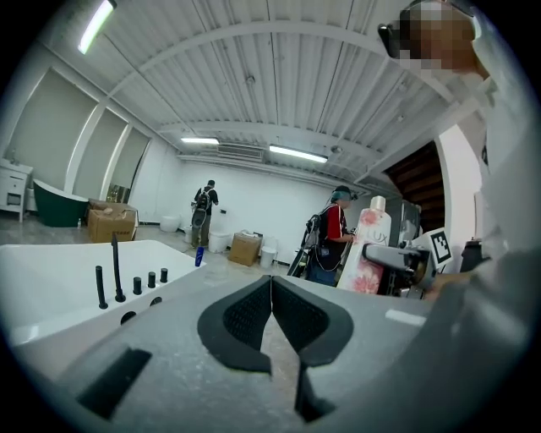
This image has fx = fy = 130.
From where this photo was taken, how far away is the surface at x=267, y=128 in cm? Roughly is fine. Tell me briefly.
Approximately 223cm.
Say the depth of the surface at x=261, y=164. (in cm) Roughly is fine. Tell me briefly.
I'd estimate 342cm.
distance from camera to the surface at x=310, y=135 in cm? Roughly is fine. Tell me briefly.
About 215cm from the camera.
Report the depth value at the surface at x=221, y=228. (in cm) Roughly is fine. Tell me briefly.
I'd say 386cm.
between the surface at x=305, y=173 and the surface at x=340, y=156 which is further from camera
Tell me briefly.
The surface at x=305, y=173 is further.
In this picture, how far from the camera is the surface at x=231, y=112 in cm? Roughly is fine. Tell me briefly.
204cm, roughly.
